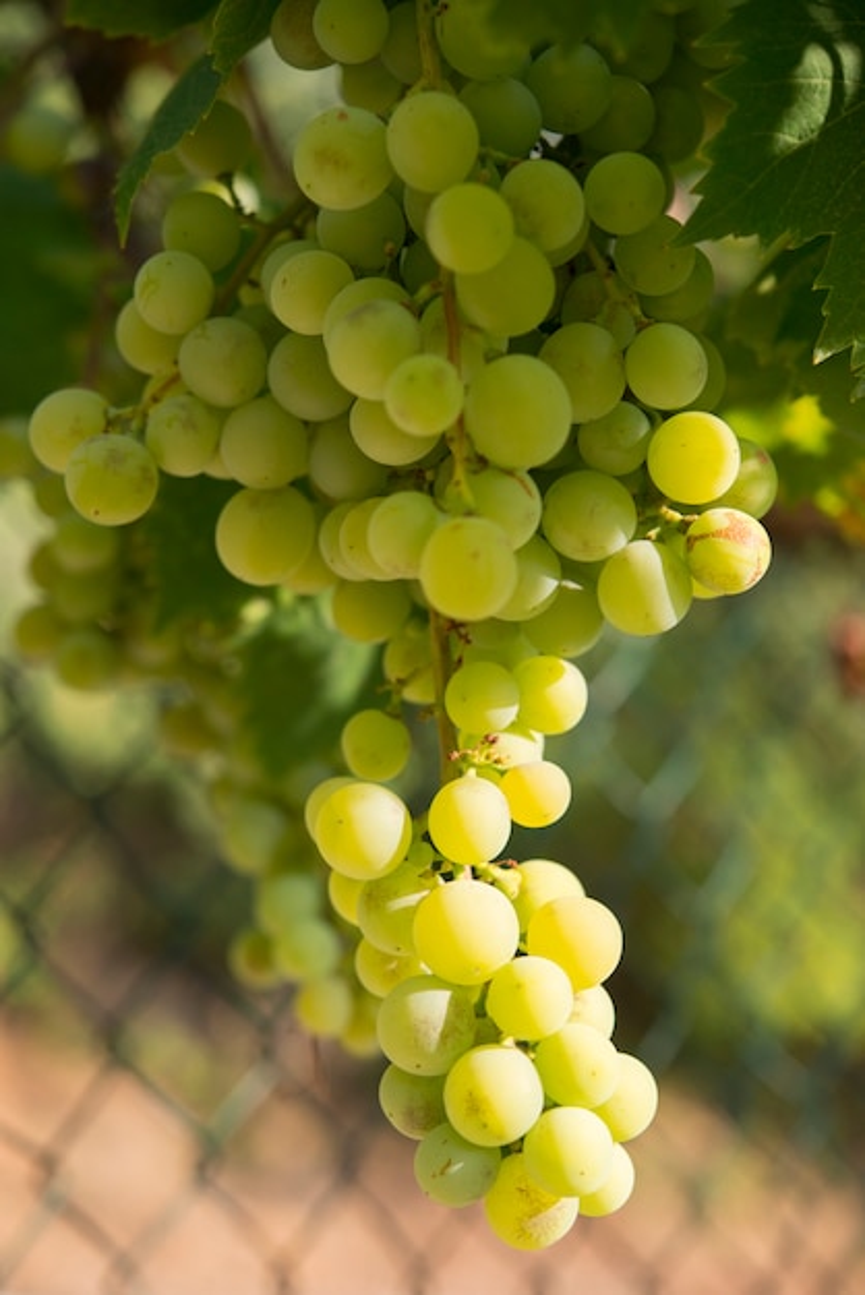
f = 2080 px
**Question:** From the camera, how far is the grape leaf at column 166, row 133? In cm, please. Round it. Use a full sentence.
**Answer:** The camera depth at the grape leaf at column 166, row 133 is 36 centimetres.

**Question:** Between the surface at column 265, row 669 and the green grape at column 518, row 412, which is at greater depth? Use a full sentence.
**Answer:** Between the surface at column 265, row 669 and the green grape at column 518, row 412, the more distant from the lens is the surface at column 265, row 669.

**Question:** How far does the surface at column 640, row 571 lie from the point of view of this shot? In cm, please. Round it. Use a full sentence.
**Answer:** The surface at column 640, row 571 appears at a camera distance of 32 centimetres.

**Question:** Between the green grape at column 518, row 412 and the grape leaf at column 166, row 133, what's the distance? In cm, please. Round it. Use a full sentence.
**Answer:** The vector from the green grape at column 518, row 412 to the grape leaf at column 166, row 133 has a length of 10 centimetres.

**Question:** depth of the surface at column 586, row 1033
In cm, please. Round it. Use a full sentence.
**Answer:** Measured from the camera, the surface at column 586, row 1033 is 31 centimetres away.

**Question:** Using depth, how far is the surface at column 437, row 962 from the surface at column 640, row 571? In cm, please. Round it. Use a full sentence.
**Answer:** The surface at column 640, row 571 lies at a distance from the surface at column 437, row 962 of about 7 centimetres.

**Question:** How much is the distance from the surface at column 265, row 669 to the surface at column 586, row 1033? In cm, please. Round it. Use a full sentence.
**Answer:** The direct distance between the surface at column 265, row 669 and the surface at column 586, row 1033 works out to 19 centimetres.

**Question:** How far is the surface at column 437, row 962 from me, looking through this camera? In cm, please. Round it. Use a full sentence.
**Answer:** The camera depth at the surface at column 437, row 962 is 31 centimetres.

